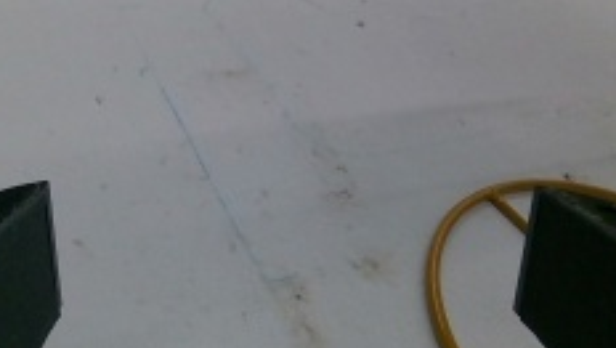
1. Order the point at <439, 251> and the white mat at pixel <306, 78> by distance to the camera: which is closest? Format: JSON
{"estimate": "point at <439, 251>"}
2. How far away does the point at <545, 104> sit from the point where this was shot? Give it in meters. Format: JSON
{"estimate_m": 0.37}
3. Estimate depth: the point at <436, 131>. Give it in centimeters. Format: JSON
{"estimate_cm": 32}
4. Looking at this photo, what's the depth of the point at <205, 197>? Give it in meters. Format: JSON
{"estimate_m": 0.25}
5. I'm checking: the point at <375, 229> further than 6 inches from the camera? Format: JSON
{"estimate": true}
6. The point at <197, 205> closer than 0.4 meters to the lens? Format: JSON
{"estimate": true}
